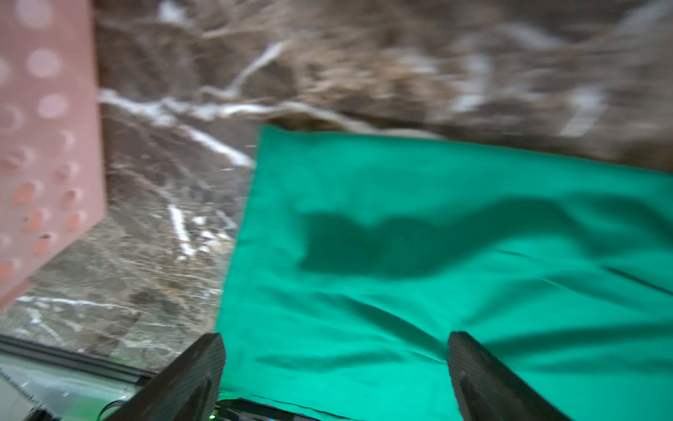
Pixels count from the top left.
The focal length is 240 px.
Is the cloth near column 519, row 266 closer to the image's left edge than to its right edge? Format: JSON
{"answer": "no"}
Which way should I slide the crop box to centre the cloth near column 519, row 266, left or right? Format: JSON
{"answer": "right"}
